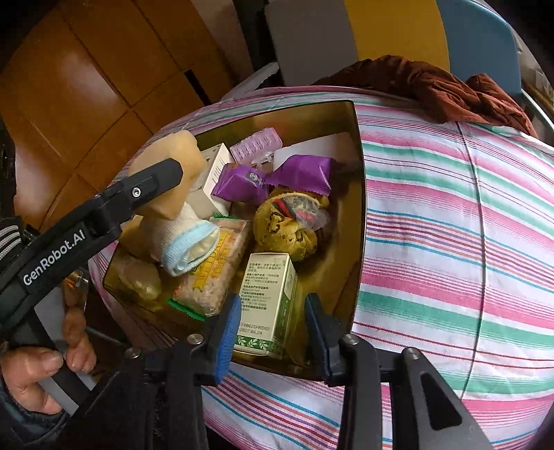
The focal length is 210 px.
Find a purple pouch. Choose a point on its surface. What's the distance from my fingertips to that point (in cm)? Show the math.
Where the fingertips would meet: at (273, 301), depth ≈ 12.9 cm
Purple pouch: at (239, 183), depth ≈ 21.6 cm
Ahead = object depth − fingertip depth = 21.6 − 12.9 = 8.7 cm
Right of the fingertips ≈ -3.5 cm
Down from the fingertips ≈ -9.8 cm
Straight-line distance = √(ahead² + right² + down²) = √(8.7² + (-3.5)² + (-9.8)²) = 13.6 cm
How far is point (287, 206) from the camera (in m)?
0.142
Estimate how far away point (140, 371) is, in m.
0.056
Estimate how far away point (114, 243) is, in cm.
35.1
